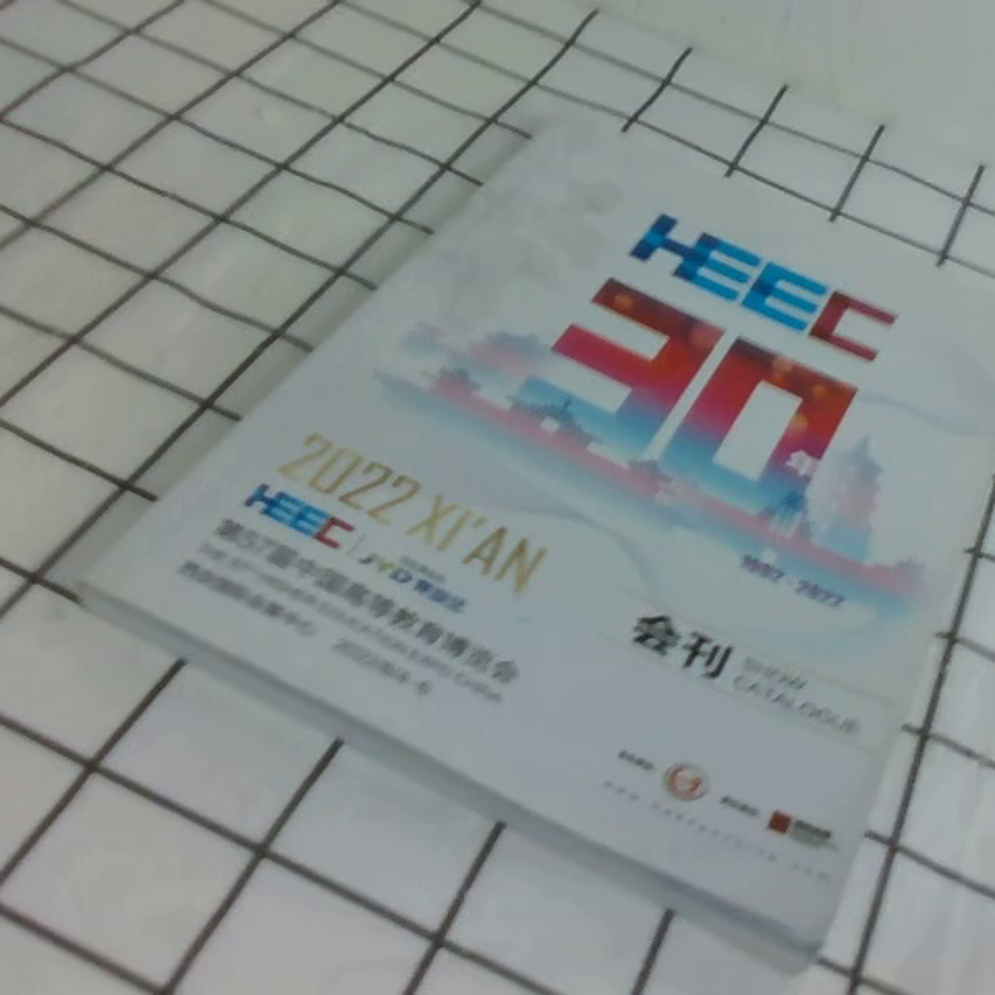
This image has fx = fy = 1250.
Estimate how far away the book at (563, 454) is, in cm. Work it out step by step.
Actual span ≈ 21.7 cm
Edge pixels: (334, 336), (928, 643)
Span in the image = √((928 − 334)² + (643 − 336)²) = 669 px
Depth = focal length × actual span / span in the image = 1250 × 21.7 / 669 = 40.5 cm
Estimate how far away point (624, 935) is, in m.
0.32
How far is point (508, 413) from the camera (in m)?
0.41
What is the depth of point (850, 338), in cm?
47.4
